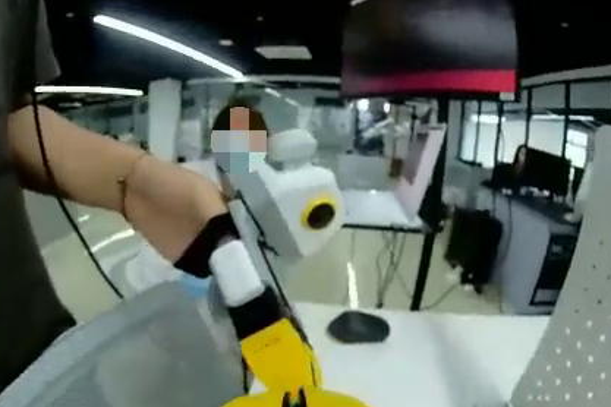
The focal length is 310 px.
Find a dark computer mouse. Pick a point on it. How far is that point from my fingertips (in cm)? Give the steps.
Where the fingertips would meet: at (320, 370), depth ≈ 12.8 cm
Dark computer mouse: at (355, 327), depth ≈ 46.9 cm
Ahead = object depth - fingertip depth = 46.9 - 12.8 = 34.1 cm
Right of the fingertips ≈ 8.4 cm
Down from the fingertips ≈ 7.5 cm
Straight-line distance = √(ahead² + right² + down²) = √(34.1² + 8.4² + 7.5²) = 35.9 cm
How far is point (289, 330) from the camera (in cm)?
14.1
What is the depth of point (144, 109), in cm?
529.0
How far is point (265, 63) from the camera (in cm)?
527.2
